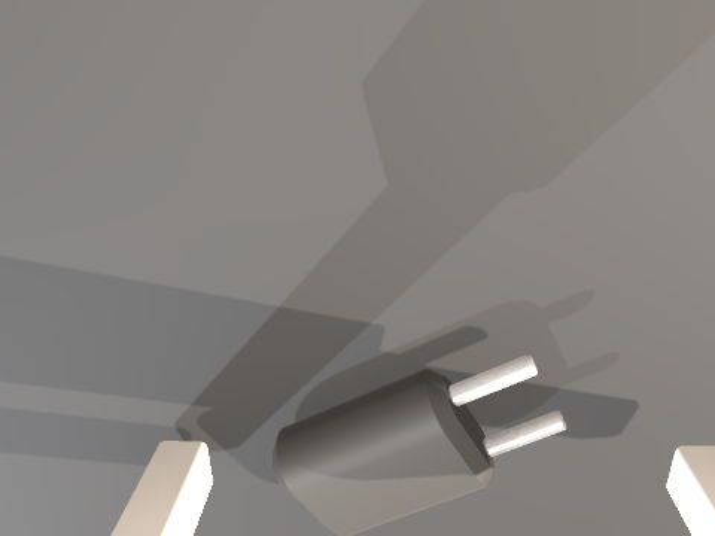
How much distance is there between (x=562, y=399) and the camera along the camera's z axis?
0.14 metres

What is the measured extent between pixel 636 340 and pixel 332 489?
72mm

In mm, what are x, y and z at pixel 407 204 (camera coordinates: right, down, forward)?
(9, -11, 105)

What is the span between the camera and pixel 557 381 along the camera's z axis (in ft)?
0.43

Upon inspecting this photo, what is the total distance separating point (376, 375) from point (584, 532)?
88 millimetres

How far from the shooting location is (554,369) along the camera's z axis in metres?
0.13

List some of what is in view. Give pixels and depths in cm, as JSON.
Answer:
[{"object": "charger", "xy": [399, 448], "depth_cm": 11.8}]

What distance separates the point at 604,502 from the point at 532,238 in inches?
3.58

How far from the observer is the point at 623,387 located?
133mm

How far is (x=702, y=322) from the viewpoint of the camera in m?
0.12

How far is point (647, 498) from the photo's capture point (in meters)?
0.16

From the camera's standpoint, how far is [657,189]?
10.4cm

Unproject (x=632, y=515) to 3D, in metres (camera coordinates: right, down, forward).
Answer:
(0.077, 0.069, 0.162)

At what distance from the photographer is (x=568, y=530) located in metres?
0.17
